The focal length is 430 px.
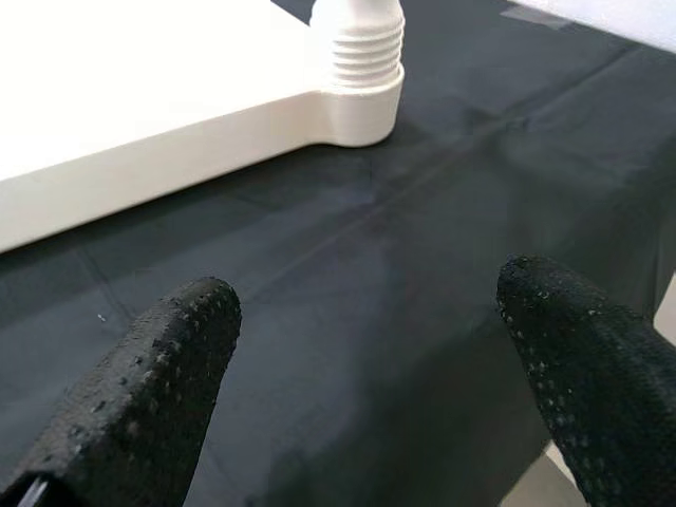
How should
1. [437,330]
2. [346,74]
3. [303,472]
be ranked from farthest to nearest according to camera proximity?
[346,74]
[437,330]
[303,472]

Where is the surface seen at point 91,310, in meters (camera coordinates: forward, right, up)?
(0.186, -0.104, -0.027)

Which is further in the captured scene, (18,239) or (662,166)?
(662,166)

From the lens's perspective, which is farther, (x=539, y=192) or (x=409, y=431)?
(x=539, y=192)

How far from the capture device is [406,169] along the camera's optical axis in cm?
24.4

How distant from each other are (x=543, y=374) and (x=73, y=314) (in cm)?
18.2

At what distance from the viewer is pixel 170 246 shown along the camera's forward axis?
210mm

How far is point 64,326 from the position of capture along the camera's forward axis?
180 mm

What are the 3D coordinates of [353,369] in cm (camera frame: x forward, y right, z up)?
(16.3, 0.7, -4.6)

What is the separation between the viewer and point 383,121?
0.253m

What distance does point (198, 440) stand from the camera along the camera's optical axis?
0.078m

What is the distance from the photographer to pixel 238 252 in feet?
0.675

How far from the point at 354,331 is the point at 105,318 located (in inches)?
4.14

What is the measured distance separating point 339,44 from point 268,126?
5.5cm

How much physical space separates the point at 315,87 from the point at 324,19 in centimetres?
3.4

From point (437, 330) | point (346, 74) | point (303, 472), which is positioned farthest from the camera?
point (346, 74)

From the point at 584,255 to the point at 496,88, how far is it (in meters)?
0.148

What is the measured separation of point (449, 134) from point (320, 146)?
0.080 metres

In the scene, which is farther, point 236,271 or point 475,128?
point 475,128

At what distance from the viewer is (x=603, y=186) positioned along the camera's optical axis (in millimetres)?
232

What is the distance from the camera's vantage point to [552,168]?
240mm

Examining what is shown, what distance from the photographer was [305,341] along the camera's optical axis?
17.1cm

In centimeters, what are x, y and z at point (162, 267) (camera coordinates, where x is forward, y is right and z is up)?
(20.1, -8.0, -1.0)
